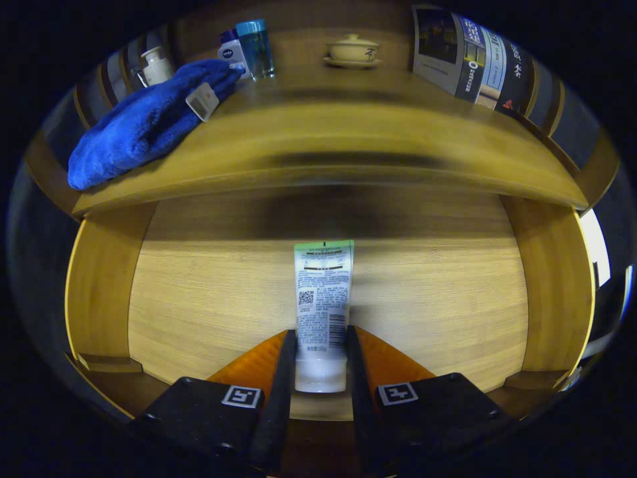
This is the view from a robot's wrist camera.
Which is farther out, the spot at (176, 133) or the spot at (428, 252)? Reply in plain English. The spot at (428, 252) is the more distant one.
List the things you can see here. Tube, gripper, blue fluffy cloth, lidded bowl, bottles, printed box or booklet, wooden shelves
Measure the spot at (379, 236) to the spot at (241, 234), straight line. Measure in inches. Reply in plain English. I'd say 5.5 inches.
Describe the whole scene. A wide-angle view shows a wooden shelf unit, with a gripper at the bottom holding a printed white tube upright. On the upper shelf are a blue fluffy cloth with a tag, some small containers, a lidded bowl on a saucer and a printed box or booklet. Apart from the gripper and the tube, the lower compartment looks empty.
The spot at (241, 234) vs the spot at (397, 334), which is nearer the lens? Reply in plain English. The spot at (397, 334) is in front.
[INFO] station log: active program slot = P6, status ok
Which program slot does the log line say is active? The active program slot is P6.
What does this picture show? A gripper is holding a white tube with printed text in front of a wooden shelf unit.
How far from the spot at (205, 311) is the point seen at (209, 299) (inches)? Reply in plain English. 0.6 inches
